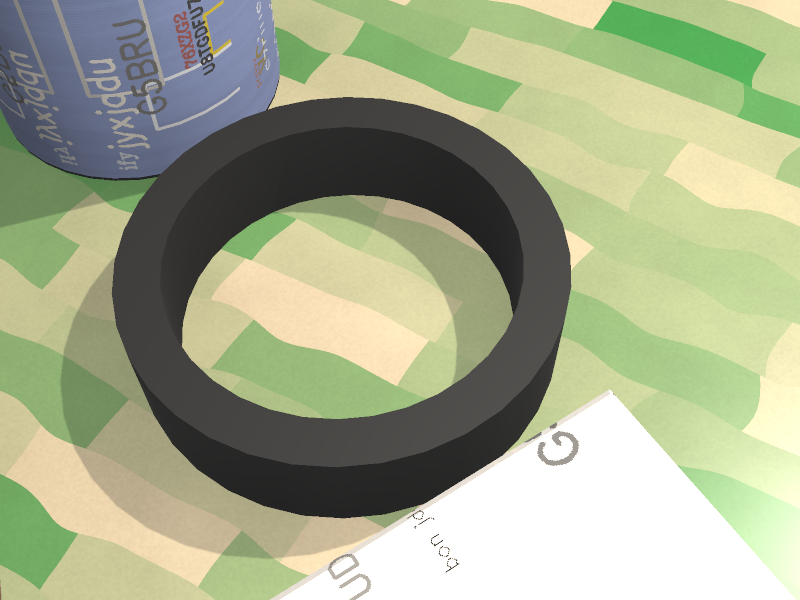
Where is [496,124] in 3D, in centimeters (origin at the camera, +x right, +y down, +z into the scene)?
(2.6, -4.6, 26.4)

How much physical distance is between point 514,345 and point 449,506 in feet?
0.327

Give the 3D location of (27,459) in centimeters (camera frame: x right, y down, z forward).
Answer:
(-7.8, 3.4, 21.0)

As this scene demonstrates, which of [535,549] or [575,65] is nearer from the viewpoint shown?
[535,549]

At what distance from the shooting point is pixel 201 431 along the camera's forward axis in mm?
186

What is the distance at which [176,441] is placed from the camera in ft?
0.674

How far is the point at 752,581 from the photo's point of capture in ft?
0.310

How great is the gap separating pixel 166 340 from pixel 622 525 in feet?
0.400

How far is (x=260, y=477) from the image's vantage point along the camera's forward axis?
7.53 inches

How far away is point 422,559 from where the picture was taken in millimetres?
96

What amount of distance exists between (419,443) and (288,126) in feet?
0.284

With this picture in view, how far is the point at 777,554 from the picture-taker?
19.7cm

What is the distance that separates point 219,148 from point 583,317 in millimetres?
92

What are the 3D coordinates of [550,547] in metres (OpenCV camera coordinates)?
(0.015, 0.024, 0.097)

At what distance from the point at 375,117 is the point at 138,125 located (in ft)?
0.183

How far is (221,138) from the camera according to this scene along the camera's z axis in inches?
9.02

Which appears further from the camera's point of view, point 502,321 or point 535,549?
point 502,321

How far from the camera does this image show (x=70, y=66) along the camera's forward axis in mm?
218

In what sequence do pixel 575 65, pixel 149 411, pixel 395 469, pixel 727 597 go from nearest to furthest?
pixel 727 597 < pixel 395 469 < pixel 149 411 < pixel 575 65

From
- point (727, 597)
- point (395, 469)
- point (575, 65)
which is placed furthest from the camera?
point (575, 65)

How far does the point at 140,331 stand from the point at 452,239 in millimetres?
80

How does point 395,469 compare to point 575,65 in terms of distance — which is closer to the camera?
point 395,469

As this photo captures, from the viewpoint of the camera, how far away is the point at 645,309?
0.230m
